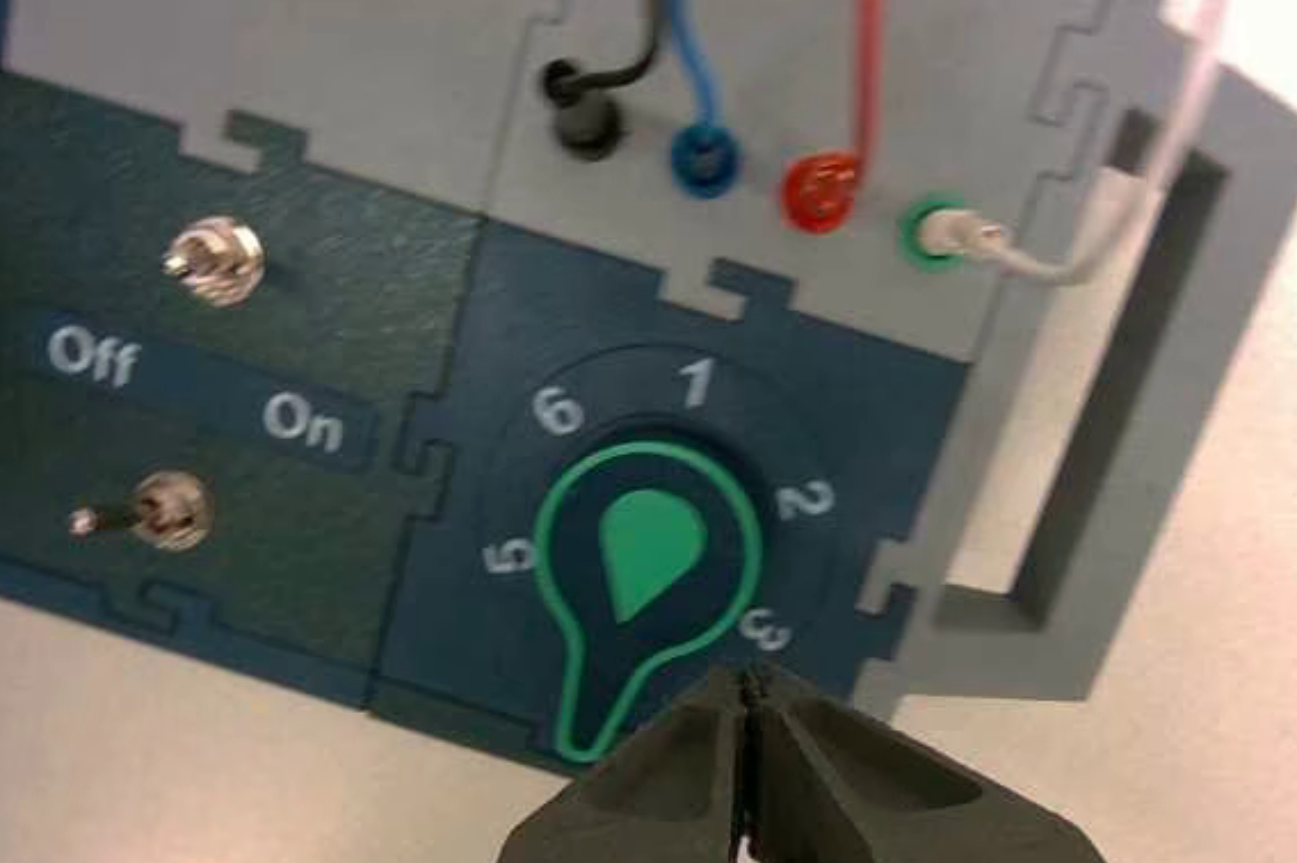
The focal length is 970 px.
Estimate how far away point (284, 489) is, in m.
0.203
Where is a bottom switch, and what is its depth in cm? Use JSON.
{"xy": [156, 510], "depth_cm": 20.5}
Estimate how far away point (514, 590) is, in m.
0.204
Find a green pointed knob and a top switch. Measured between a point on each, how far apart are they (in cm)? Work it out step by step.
Green pointed knob: pixel (629, 583), depth ≈ 18.0 cm
Top switch: pixel (213, 256), depth ≈ 19.1 cm
Difference across the image ≈ 10.5 cm
Depth difference = 19.1 - 18.0 = 1.1 cm
Total distance = √(difference across the image² + depth difference²) = √(10.5² + 1.1²) = 10.6 cm
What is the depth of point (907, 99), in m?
0.178
